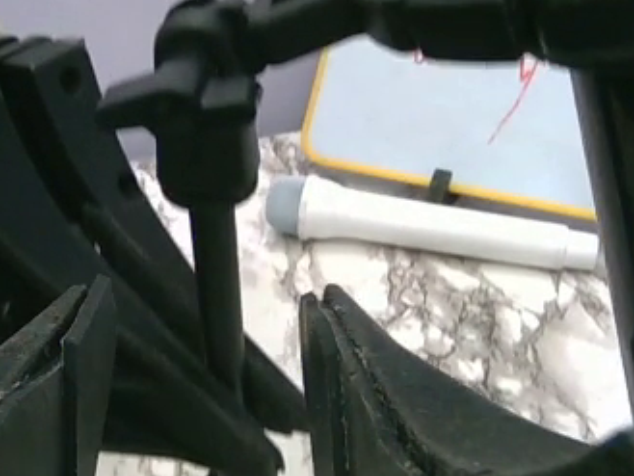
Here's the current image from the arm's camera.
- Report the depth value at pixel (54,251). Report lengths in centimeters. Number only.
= 17.5
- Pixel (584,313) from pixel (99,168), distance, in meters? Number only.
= 0.401
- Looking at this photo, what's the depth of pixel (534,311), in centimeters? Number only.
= 51.4
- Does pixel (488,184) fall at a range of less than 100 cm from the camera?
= yes
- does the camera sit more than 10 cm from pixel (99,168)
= yes
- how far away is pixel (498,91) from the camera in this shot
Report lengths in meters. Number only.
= 0.580
